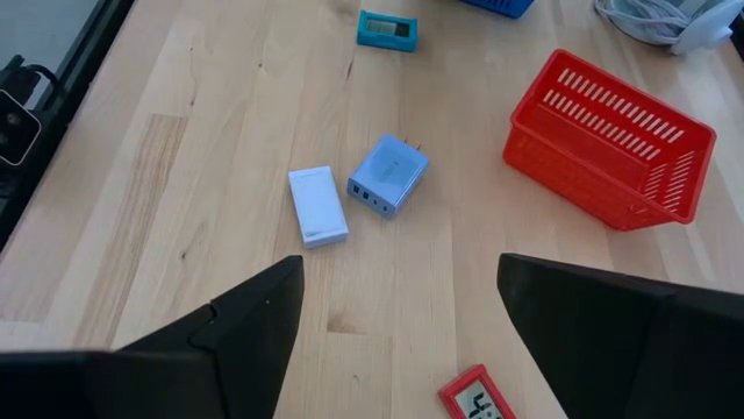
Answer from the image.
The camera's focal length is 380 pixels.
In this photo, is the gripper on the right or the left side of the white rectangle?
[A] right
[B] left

[A] right

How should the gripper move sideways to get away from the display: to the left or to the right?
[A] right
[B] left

[B] left

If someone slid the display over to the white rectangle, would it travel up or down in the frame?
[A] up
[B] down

[A] up

